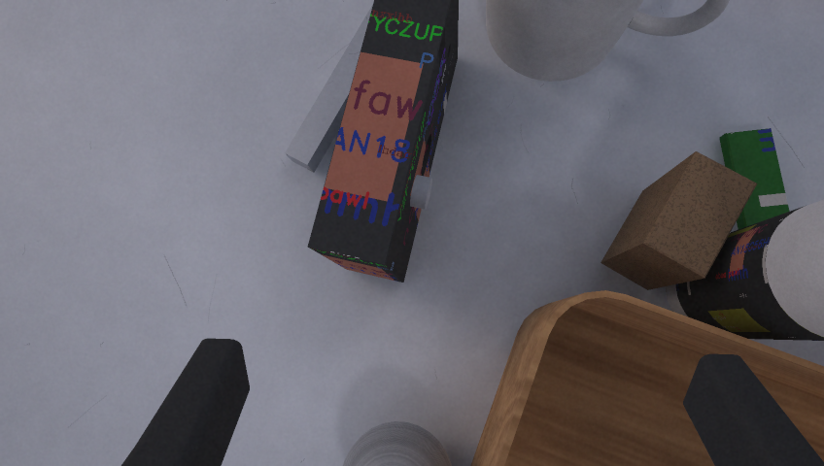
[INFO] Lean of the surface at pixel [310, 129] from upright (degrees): 90
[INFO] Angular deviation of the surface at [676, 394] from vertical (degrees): 90
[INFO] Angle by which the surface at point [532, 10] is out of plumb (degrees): 0
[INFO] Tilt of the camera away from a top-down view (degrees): 11
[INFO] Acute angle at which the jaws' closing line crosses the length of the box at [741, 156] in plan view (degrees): 83
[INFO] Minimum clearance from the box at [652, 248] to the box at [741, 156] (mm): 25
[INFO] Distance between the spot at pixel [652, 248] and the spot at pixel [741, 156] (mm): 116
